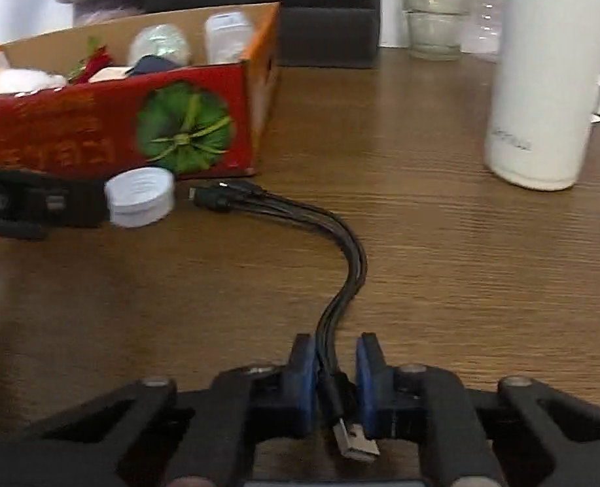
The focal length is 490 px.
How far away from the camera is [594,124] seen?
341 millimetres

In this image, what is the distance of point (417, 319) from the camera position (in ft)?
0.603

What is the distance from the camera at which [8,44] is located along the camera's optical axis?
43.1cm

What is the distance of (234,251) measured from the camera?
225 mm

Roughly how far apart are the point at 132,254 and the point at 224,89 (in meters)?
0.097

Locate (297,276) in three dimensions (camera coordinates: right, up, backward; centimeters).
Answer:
(-0.1, -1.4, -20.9)

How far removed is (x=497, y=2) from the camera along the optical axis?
0.449 m

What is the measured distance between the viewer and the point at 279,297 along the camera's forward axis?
0.199 metres

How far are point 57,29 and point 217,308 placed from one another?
64.8 cm

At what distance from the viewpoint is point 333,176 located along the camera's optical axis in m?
0.278

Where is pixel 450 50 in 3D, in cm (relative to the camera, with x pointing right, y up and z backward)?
(16.1, 20.9, -48.0)

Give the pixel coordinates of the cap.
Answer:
[140,196]

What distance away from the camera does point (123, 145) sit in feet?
0.866

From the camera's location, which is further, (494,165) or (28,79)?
(28,79)

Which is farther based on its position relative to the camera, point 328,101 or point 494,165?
point 328,101

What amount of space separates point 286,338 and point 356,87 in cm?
29.2

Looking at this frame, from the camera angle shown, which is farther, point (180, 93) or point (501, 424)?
point (180, 93)

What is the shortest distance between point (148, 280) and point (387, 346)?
10.8cm
